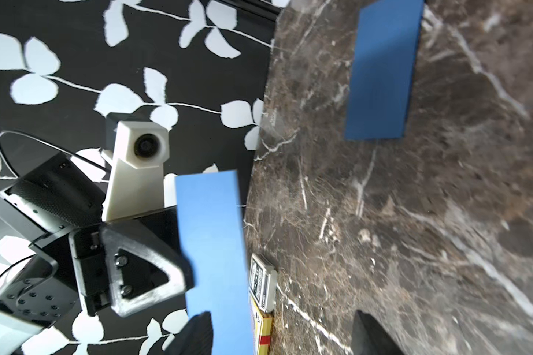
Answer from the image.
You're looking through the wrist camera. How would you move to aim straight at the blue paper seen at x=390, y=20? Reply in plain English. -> Centering the claw on the blue paper seen at x=390, y=20 means moving it 95mm to the right and 110mm up.
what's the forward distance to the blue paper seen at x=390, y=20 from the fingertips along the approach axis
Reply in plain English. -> In the pointing direction, the distance still to close between the jaws and the blue paper seen at x=390, y=20 is 188mm.
